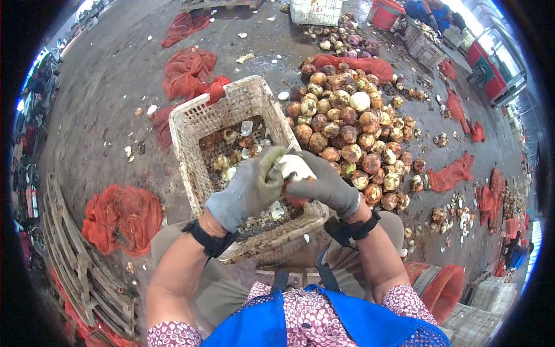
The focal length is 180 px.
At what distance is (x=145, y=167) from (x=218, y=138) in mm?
437

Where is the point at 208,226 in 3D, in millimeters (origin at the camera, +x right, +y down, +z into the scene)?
(-107, 80, 243)

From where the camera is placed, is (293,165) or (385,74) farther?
(385,74)

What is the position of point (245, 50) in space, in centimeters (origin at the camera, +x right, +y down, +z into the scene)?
(-21.5, -76.5, 90.2)

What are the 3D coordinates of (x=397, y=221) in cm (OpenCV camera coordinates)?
(27.7, 11.4, 33.8)

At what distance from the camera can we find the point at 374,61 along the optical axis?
0.812 metres

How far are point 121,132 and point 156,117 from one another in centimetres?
35.0

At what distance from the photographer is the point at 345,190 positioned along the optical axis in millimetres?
286

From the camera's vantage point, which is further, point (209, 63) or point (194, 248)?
point (209, 63)

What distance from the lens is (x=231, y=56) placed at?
883 millimetres

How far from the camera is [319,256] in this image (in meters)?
0.673

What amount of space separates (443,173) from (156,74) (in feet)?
6.548

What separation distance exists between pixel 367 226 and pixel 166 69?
129.7cm

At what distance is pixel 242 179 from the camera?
25.8 cm

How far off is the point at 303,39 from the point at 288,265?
1286mm

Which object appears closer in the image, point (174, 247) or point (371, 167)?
point (174, 247)

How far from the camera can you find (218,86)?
513 millimetres

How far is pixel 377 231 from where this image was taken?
0.273 meters

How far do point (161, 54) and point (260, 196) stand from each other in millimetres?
1416

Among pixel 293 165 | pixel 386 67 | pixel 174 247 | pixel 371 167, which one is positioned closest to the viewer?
pixel 174 247

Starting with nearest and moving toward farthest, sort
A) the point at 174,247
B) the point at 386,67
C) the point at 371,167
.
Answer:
the point at 174,247 → the point at 371,167 → the point at 386,67

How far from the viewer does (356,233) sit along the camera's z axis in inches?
11.62

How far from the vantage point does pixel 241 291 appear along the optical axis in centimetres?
33.6
